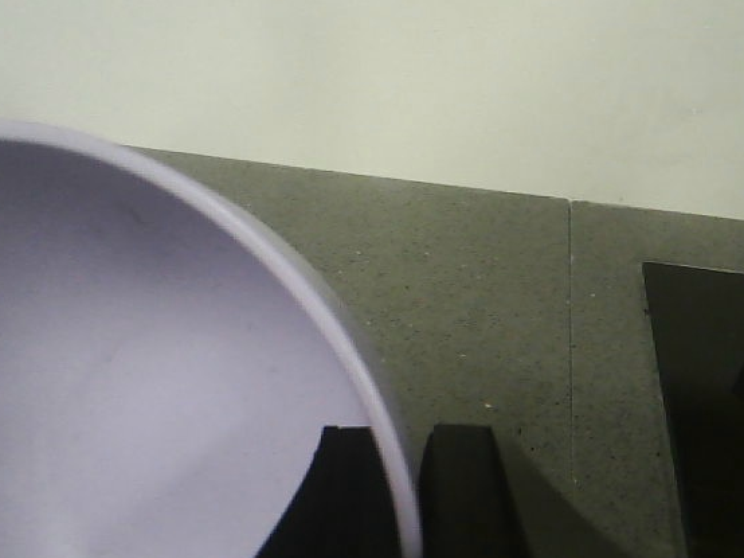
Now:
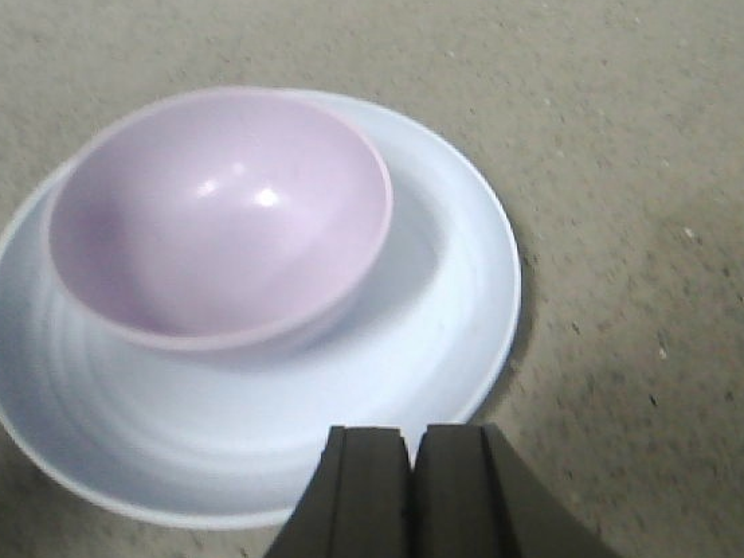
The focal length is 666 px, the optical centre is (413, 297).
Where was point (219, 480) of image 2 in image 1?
out of view
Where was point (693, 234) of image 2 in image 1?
[491, 406]
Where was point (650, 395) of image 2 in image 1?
hidden
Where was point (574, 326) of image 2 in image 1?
hidden
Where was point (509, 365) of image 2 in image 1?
hidden
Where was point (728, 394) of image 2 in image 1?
hidden
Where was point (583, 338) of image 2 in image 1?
hidden
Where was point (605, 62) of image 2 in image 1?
[407, 287]
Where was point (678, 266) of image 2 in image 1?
hidden
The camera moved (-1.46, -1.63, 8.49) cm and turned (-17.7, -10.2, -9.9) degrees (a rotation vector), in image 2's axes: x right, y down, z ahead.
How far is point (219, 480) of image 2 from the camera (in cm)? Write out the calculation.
Same point in image 1: out of view, so can't triangulate
Depth ≈ 24.8 cm
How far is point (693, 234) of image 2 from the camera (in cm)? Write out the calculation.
Same point in image 1: (491, 406)
Lens distortion: small
With the camera's turn undone = (491, 406) rotated by (17.7, 10.2, 9.9) degrees = (612, 222)
Parallax in x = 612 - 693 = -81 px
Pixels from centre = 612 - 413 = 199 px
Depth = (focal length * move right - pixels from centre * move ahead) / parallax = (666 * (-1.46) - 199 * 8.49) / (-81) = (-972.36 - 1689.51) / (-81) = -2661.87 / (-81) = 32.9 cm
